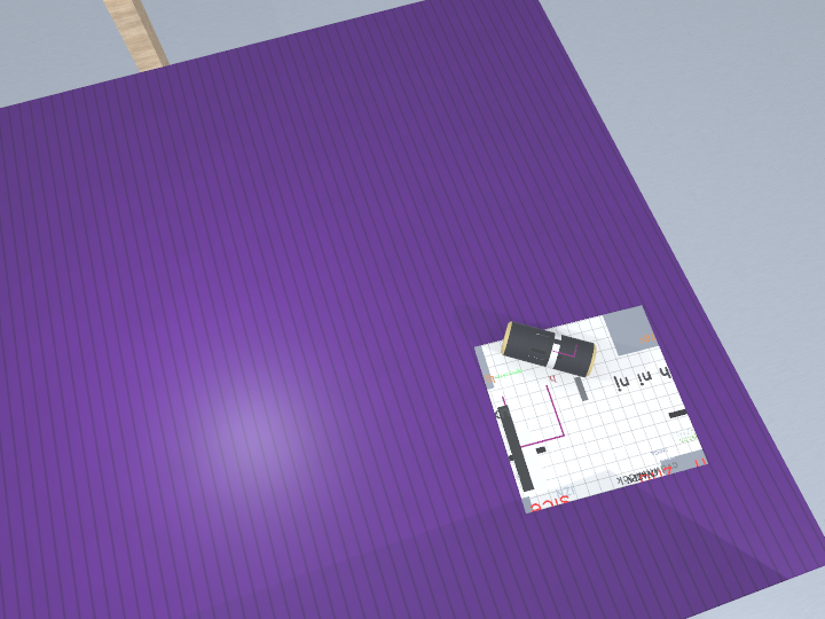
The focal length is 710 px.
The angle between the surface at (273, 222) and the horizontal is 0°.
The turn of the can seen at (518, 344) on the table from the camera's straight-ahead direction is 73°.
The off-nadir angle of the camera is 23°.
